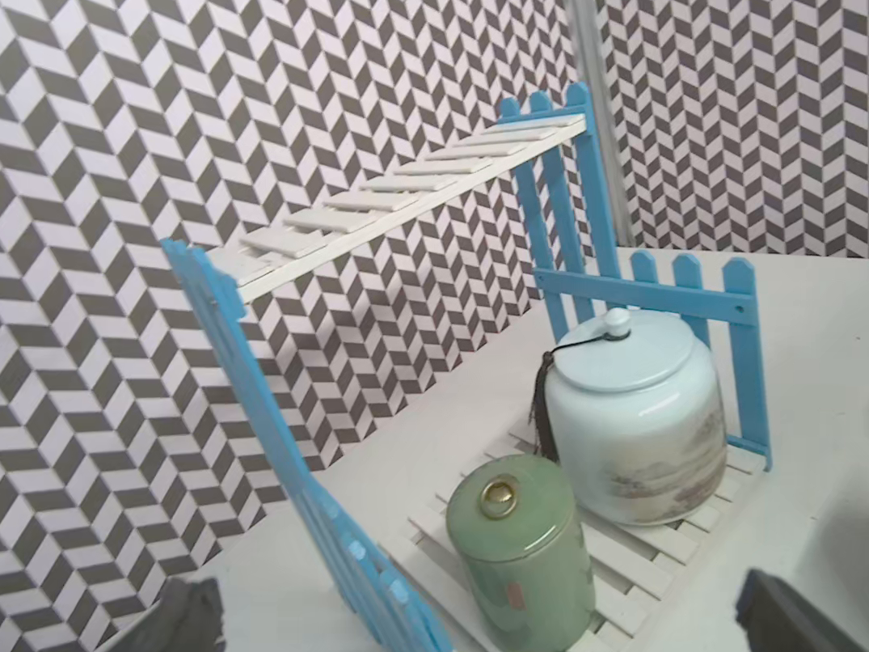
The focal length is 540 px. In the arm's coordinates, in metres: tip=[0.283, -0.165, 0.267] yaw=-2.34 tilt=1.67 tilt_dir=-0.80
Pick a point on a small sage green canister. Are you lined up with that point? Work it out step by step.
Small sage green canister: at (516, 533)
Where the gripper would land if lowered vertically: below the image
Error right in the image ≈ -0.014 m
Error up in the image ≈ 0.180 m
Image right, in the arm's axes = (cos(yaw), sin(yaw)) = (cos(-2.34), sin(-2.34)) = (-0.696, -0.718)
Image up, in the arm's axes = (-sin(yaw), cos(yaw)) = (0.718, -0.696)
Move = error right × image right + error up × image up = -0.014 × (-0.696, -0.718) + 0.180 × (0.718, -0.696) = (0.139, -0.115) m
New position = tip + move = (0.283, -0.165) + (0.139, -0.115) = (0.422, -0.280) m
Distance to move = √(0.139² + (-0.115)²) = 0.180 m
Lined up (within 0.02 m)? 0.180 ≥ 0.02, so no
